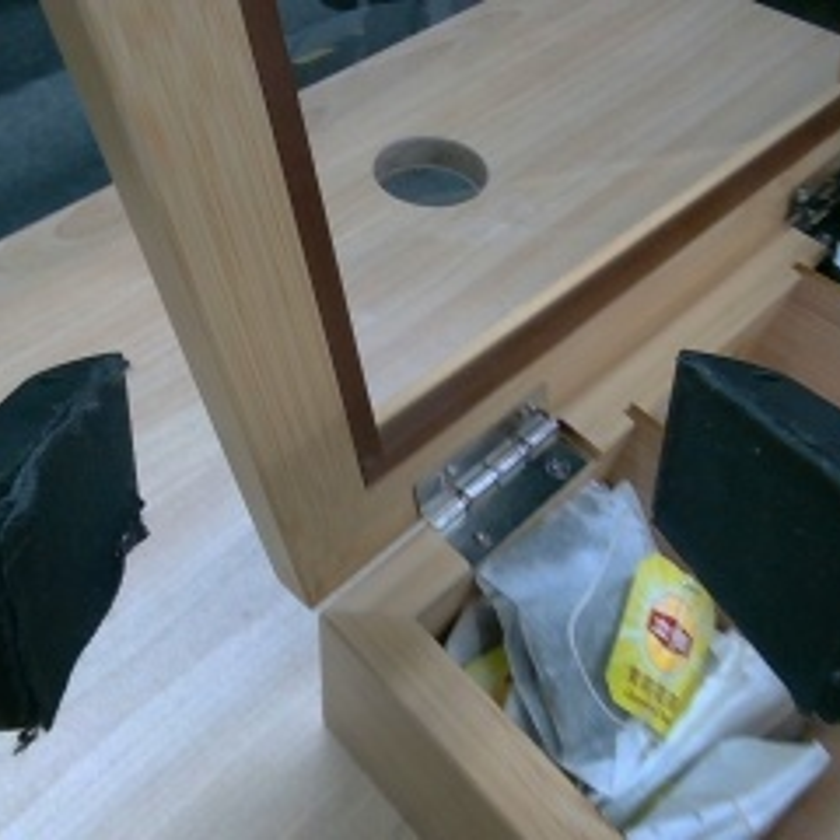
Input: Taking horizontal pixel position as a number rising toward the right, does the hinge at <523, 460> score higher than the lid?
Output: Yes.
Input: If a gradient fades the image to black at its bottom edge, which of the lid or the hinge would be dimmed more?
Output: The hinge.
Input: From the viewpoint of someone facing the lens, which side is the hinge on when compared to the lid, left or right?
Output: Left.
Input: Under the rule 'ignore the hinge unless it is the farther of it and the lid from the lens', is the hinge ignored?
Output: No.
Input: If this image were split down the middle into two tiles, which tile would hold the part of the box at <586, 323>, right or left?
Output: Right.
